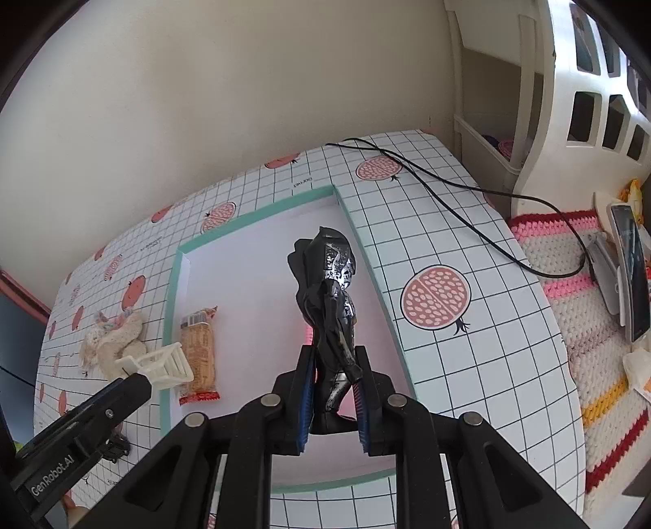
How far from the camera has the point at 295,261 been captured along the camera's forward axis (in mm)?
123

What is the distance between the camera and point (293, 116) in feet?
1.242

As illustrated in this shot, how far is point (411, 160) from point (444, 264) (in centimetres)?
18.8

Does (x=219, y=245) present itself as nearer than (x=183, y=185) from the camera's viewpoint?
Yes

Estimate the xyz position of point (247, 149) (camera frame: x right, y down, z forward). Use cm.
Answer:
(-15.4, -25.9, 41.0)

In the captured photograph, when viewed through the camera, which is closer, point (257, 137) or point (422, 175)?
point (422, 175)

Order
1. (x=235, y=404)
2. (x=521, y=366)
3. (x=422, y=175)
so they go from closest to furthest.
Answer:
(x=521, y=366), (x=235, y=404), (x=422, y=175)

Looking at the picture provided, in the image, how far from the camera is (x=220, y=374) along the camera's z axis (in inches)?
8.46

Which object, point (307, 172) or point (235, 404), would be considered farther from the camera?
point (307, 172)

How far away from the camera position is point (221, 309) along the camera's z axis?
0.253 metres

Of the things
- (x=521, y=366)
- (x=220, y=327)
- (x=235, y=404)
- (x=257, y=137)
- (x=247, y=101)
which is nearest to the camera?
(x=521, y=366)

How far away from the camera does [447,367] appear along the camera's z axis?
177mm

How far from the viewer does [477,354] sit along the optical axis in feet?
0.574

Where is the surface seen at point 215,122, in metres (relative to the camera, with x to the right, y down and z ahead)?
(-0.206, -0.296, 0.351)

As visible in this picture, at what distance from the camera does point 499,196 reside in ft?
0.799

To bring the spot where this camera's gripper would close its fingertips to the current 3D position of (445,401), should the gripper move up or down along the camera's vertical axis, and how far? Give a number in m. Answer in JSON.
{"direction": "down", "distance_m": 0.054}

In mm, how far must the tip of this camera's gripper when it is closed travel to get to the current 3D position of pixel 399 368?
79

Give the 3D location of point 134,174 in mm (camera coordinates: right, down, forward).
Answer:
(-405, -230, 368)

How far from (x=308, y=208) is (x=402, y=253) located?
0.126 m

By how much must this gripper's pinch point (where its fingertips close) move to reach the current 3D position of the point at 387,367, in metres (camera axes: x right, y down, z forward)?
(0.046, 0.028, 0.056)

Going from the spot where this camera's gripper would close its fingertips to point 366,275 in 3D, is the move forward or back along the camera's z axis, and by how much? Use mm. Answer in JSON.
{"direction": "forward", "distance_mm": 102}

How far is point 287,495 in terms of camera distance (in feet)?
0.484

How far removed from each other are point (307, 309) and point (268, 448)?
0.063 m

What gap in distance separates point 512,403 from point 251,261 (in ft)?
0.982

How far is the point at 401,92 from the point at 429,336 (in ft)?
1.462

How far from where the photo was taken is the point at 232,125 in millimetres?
366

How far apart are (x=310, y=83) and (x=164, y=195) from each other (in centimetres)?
37.1
